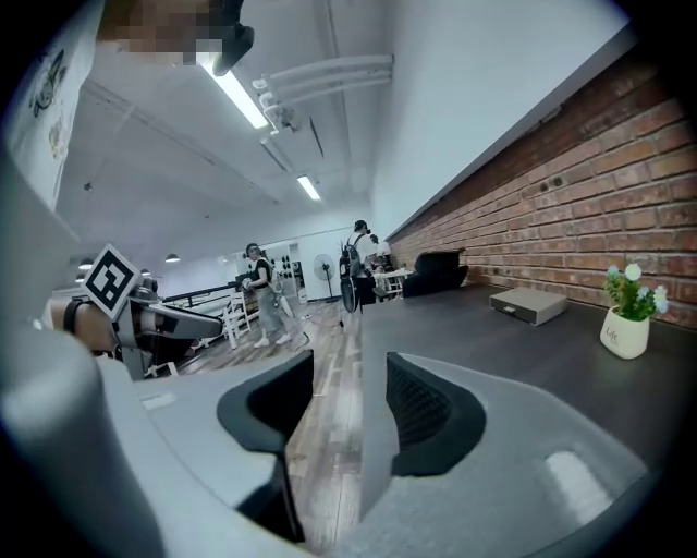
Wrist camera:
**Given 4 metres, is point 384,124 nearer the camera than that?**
Yes

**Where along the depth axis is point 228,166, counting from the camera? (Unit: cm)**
233.5

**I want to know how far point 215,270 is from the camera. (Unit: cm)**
355.2

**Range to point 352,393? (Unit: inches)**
44.4

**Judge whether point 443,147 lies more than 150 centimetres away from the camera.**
No

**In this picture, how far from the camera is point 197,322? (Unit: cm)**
16.4

